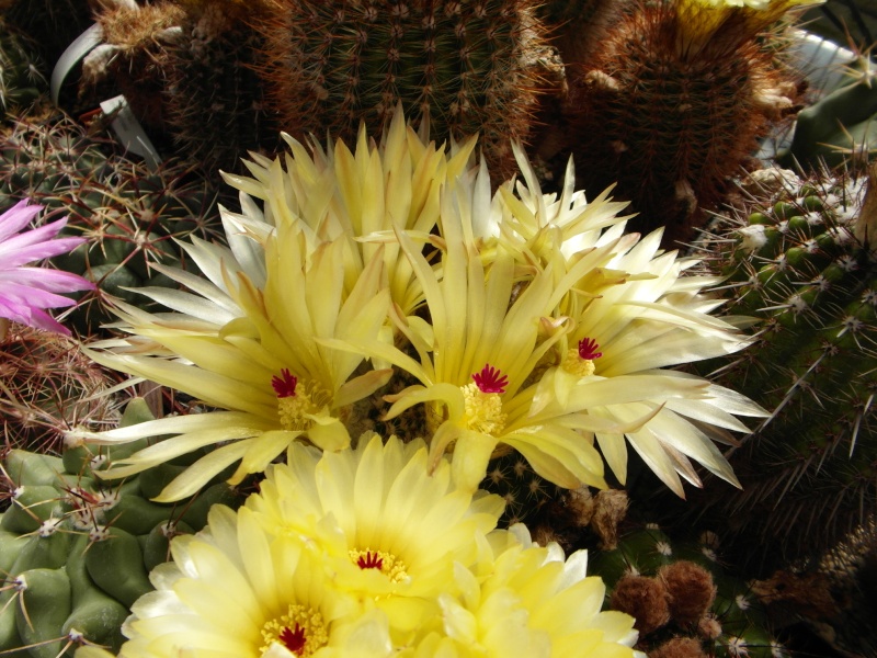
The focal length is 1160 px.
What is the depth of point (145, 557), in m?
0.194
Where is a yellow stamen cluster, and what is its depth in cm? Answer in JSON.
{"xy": [386, 563], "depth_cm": 17.3}
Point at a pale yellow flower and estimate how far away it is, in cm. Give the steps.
Location: (248, 353)
Edges: (105, 474), (379, 248)
Size in pixels = sqrt((379 - 105)**2 + (474 - 248)**2) = 355 px
Actual size ~ 5.8 cm
Distance from the camera = focal length * actual size / size in pixels = 1160 * 5.8 / 355 = 19.0 cm
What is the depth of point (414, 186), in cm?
21.5
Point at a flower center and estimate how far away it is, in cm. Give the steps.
Location: (298, 400)
Edges: (282, 370), (310, 424)
Size in pixels = sqrt((310 - 282)**2 + (424 - 370)**2) = 61 px
Actual size ~ 1.0 cm
Distance from the camera = focal length * actual size / size in pixels = 1160 * 1.0 / 61 = 19.0 cm
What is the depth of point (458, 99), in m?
0.254
